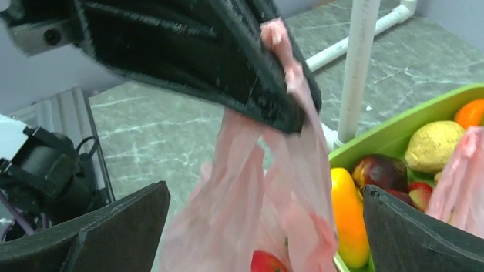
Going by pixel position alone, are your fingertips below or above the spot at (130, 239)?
In the shot, the fingertips are above the spot at (130, 239).
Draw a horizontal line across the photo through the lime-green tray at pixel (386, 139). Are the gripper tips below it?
Yes.
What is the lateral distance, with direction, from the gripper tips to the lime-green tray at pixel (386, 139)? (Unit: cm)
Looks like 15.6 centimeters to the right.
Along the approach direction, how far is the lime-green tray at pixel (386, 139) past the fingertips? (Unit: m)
0.223 meters forward.
